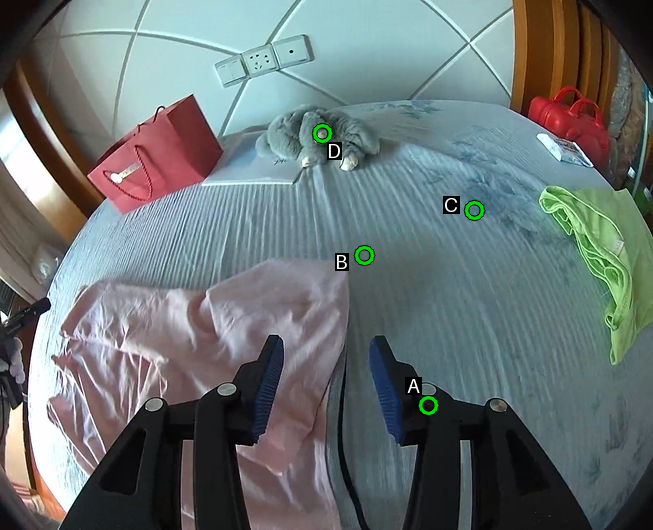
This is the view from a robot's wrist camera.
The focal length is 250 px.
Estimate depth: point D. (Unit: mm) 267 millimetres
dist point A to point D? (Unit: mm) 294 millimetres
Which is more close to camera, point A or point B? point A
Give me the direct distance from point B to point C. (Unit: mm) 129 millimetres
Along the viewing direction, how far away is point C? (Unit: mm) 219 millimetres
